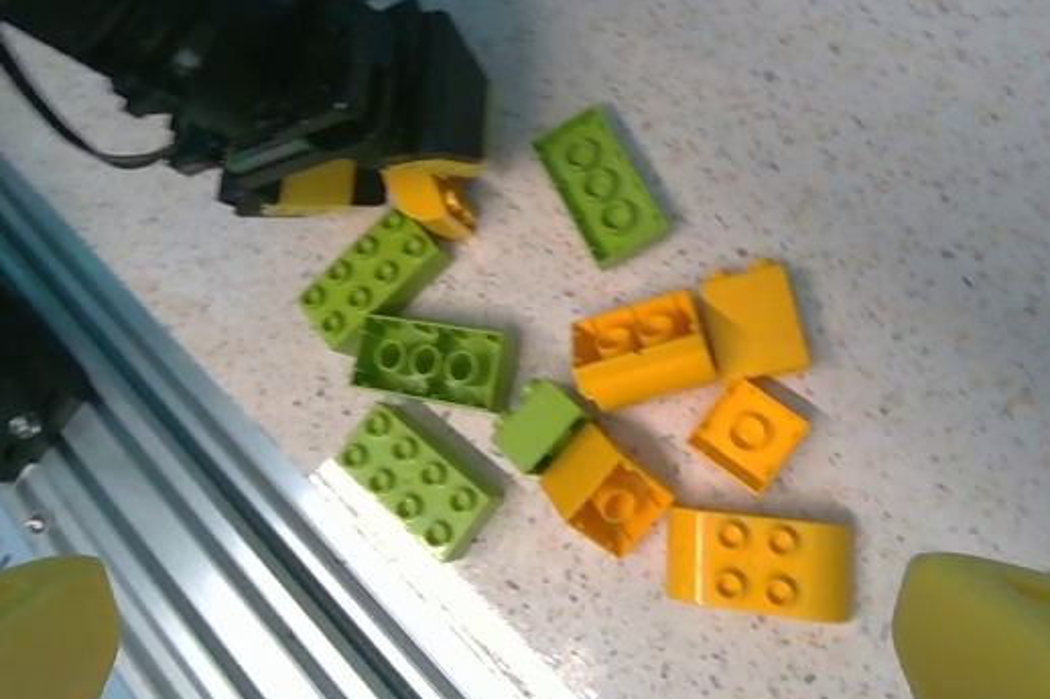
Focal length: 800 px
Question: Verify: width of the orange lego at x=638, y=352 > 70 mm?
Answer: no

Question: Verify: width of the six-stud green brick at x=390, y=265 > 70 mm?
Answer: no

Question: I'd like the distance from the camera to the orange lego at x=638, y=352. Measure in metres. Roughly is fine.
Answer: Looking through the camera, the orange lego at x=638, y=352 is about 0.29 m away.

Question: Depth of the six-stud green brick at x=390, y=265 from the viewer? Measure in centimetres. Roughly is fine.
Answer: The distance between the lens and the six-stud green brick at x=390, y=265 is 34 cm.

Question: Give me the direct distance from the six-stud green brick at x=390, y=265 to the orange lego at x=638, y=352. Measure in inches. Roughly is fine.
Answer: From the six-stud green brick at x=390, y=265 to the orange lego at x=638, y=352 it is 4 in.

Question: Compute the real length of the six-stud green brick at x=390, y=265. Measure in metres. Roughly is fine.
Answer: The maximum extent of the six-stud green brick at x=390, y=265 is roughly 0.06 m.

